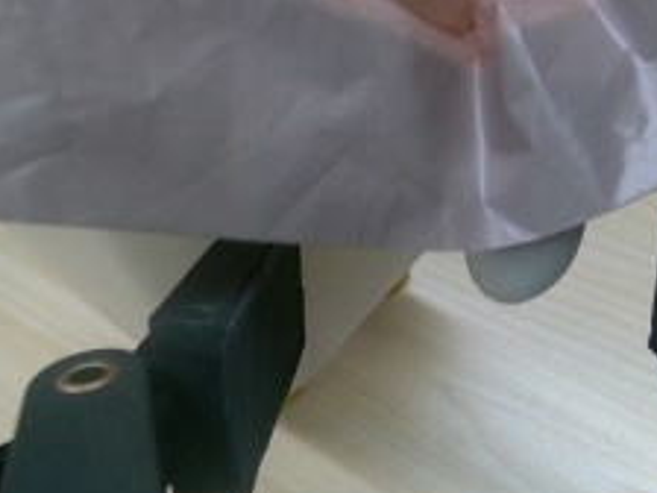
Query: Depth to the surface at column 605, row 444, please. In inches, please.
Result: 10.1 in
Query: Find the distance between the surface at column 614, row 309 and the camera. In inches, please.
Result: 11.7 in
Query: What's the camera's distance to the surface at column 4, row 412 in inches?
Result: 11.5 in
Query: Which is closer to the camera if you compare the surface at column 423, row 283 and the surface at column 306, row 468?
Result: the surface at column 306, row 468
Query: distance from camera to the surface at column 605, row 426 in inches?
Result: 10.3 in
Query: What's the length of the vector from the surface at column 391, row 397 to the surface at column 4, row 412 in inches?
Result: 6.4 in
